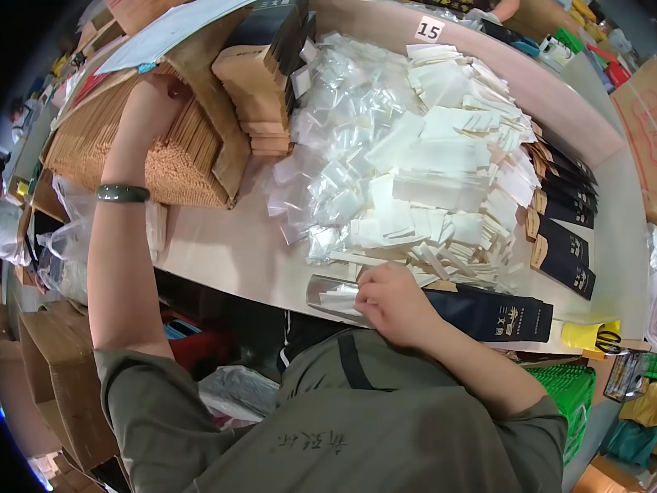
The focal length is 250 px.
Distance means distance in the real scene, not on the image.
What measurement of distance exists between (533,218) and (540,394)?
0.390 metres

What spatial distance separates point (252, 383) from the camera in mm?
751

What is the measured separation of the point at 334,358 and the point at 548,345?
0.497 meters

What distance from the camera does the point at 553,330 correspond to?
1.269ft

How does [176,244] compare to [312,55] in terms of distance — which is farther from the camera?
[176,244]

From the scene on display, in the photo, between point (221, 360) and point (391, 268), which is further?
point (221, 360)

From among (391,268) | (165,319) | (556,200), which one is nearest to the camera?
(391,268)

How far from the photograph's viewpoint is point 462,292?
14.28 inches

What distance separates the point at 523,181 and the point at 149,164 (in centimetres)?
65.8

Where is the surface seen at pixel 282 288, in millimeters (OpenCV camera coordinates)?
(-82, 72, 436)

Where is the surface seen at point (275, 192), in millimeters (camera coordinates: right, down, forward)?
(-98, -100, 450)

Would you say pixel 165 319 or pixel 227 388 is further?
pixel 165 319

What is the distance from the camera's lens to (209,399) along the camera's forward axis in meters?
0.542

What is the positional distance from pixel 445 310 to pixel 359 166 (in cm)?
27.2

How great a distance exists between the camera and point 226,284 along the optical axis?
0.442m

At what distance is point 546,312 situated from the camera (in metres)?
0.344

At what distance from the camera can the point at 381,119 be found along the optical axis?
1.316ft

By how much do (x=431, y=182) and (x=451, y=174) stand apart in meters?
0.035

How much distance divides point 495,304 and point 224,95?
20.93 inches

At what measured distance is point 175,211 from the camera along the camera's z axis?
18.60 inches

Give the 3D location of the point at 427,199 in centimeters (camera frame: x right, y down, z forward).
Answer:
(14.9, -7.4, 36.2)

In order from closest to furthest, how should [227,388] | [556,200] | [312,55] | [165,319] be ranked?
[312,55] → [556,200] → [227,388] → [165,319]

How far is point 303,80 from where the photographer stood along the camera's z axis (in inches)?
14.51
